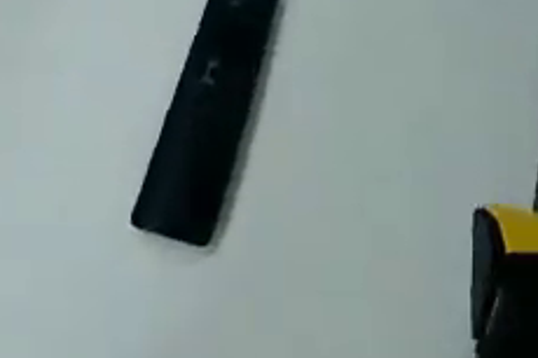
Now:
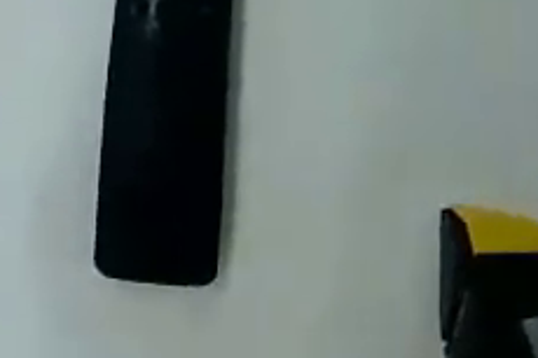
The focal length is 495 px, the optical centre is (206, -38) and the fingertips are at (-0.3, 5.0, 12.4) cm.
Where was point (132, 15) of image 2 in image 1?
[192, 74]
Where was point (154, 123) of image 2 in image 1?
[194, 138]
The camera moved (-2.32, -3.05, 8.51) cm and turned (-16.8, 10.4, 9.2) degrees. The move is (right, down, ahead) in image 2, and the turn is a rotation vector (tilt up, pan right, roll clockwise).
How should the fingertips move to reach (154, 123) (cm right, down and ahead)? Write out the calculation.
Same point in image 1: (194, 138)
Lens distortion: small
Without the rotation = (194, 138) rotated by (16.8, -10.4, -9.2) degrees = (122, -6)
Disparity in y = -6 − 123 = -129 px
Pixels from centre = -6 − (-38) = 32 px
Depth = (focal length × move down − pixels from centre × move ahead) ÷ disparity = (495 × (-3.05) − 32 × 8.51) ÷ (-129) = (-1509.75 − 272.32) ÷ (-129) = -1782.07 ÷ (-129) = 13.8 cm
Right of the camera ≈ -1.5 cm
Down from the camera ≈ 4.7 cm
From the fingertips = (right, down, depth) − fingertips = (-1.5, 4.7, 13.8) − (-0.3, 5.0, 12.4) = (-1.2, -0.3, 1.4) cm
If I closed now, would that point be between the fingertips? maybe
